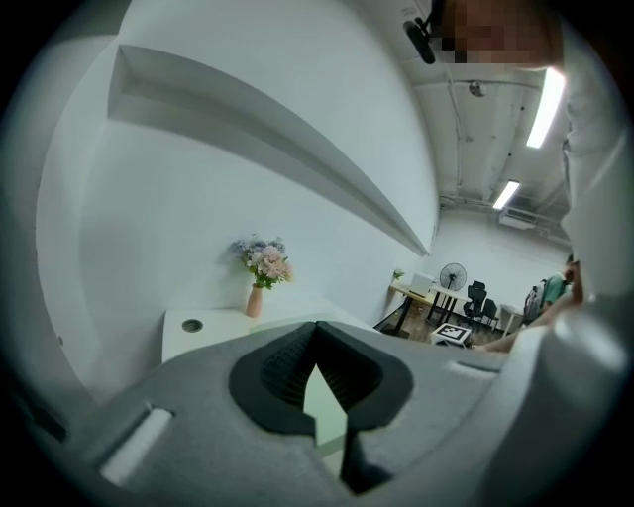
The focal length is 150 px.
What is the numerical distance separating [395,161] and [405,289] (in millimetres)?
1684

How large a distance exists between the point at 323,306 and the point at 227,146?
862mm

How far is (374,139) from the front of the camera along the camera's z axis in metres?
0.681

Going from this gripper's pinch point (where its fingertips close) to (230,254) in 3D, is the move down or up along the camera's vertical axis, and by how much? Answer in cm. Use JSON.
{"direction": "up", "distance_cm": 4.2}

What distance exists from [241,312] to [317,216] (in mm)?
568

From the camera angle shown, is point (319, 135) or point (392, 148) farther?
point (392, 148)

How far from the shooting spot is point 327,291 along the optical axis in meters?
0.969

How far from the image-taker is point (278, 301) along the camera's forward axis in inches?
28.24

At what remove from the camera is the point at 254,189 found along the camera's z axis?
0.508 metres

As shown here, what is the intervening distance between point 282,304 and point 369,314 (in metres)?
1.376

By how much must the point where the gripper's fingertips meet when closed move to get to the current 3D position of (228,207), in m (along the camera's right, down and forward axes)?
(-0.315, -0.208, 0.354)

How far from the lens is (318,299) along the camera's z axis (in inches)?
35.45

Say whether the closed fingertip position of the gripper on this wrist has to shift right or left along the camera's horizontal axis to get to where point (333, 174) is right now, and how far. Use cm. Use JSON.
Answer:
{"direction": "right", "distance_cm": 8.0}

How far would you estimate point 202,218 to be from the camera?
41.5 cm

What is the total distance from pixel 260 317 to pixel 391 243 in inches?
60.48

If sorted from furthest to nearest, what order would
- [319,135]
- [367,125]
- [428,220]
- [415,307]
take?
[415,307] → [428,220] → [367,125] → [319,135]

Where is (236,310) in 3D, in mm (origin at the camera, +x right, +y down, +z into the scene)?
(-332, 241, 550)

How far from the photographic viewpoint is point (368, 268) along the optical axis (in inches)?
51.32

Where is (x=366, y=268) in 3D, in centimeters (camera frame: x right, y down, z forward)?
(43.3, 15.0, 127.8)

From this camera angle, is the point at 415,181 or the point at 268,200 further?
the point at 415,181

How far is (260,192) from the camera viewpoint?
1.725 feet

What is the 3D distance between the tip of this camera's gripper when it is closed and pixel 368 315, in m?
1.813

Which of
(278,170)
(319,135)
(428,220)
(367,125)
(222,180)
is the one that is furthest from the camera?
(428,220)

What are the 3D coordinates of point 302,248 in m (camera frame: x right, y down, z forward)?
(-0.071, -0.019, 0.736)

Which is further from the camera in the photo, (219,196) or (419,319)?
(419,319)

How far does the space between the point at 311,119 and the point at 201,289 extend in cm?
71.4

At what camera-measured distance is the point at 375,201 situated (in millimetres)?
1047
